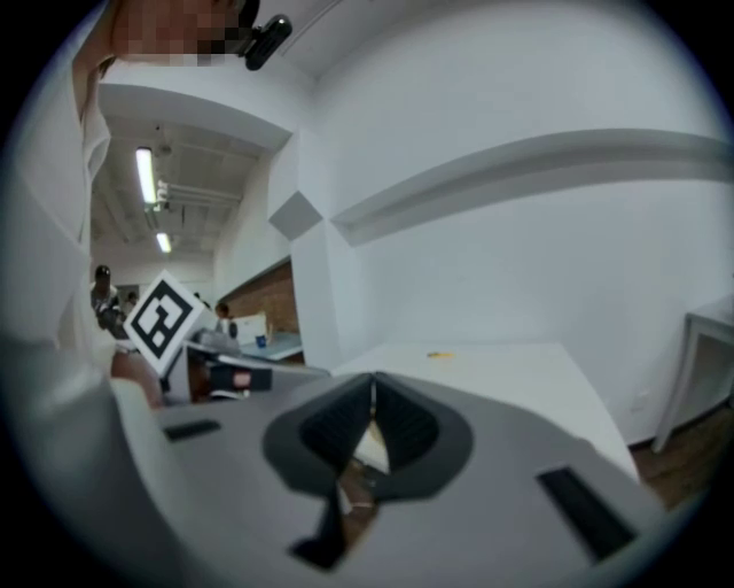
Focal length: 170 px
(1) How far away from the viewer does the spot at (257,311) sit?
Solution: The depth is 2171 millimeters.
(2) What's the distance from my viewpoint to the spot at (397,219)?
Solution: 834 millimeters.
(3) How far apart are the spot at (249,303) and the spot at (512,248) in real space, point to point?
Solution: They're about 3068 millimeters apart.
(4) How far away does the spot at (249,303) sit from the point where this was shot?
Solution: 2383 millimeters from the camera.
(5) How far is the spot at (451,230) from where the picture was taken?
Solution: Around 686 millimeters.
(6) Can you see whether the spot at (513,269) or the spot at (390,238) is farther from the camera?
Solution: The spot at (390,238) is deeper.
